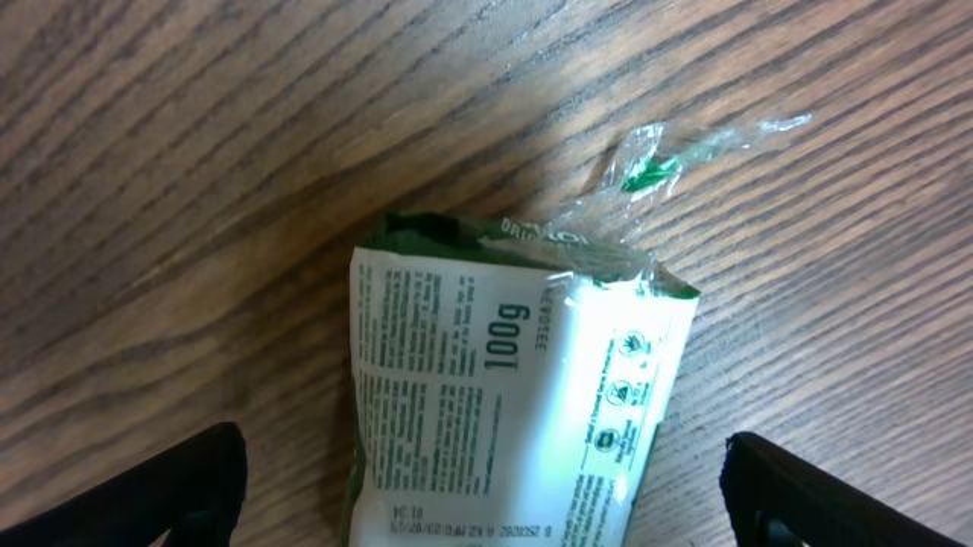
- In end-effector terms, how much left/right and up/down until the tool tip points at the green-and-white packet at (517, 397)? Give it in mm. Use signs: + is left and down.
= -6, -21
